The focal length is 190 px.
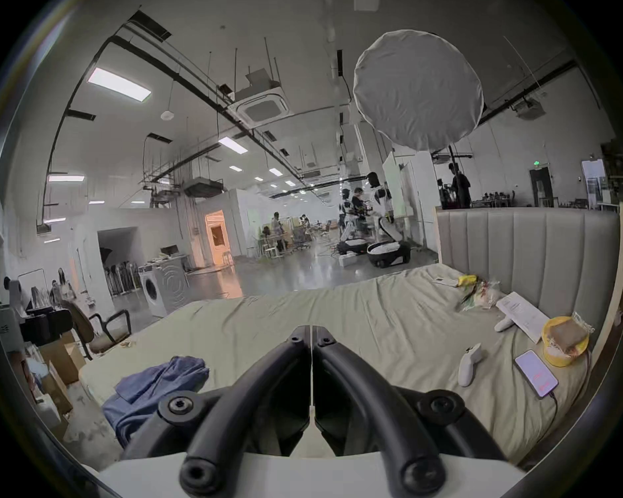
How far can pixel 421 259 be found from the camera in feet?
8.982

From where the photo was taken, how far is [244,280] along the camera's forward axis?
4060mm

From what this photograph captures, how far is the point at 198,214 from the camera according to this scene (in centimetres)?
717.1

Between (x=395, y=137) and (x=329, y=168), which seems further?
(x=329, y=168)

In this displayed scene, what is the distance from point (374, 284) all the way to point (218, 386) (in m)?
0.918

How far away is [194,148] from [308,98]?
466.8 centimetres

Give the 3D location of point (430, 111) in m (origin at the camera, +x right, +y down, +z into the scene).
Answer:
(0.724, -0.834, 0.788)

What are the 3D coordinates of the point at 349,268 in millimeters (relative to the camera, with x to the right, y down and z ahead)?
(690, 348, 3381)

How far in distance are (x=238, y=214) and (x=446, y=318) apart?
7.463 metres

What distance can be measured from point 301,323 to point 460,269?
0.903m

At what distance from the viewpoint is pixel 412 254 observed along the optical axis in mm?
3162

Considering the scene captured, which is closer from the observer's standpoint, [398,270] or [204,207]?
[398,270]

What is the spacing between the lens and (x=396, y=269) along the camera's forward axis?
2.573m

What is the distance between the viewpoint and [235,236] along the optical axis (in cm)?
714.9

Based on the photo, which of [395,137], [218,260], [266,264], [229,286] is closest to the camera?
[395,137]

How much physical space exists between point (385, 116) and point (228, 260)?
7008 millimetres

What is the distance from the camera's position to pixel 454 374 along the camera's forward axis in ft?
0.997

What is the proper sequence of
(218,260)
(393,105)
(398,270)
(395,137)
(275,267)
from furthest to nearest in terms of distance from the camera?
(218,260), (275,267), (398,270), (395,137), (393,105)

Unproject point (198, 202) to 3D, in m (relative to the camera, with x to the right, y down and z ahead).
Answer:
(-4.970, -2.050, 7.133)

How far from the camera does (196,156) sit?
4.566 metres

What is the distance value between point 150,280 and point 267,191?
6395 millimetres

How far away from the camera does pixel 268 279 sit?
3822 mm

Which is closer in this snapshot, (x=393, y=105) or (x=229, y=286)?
(x=393, y=105)
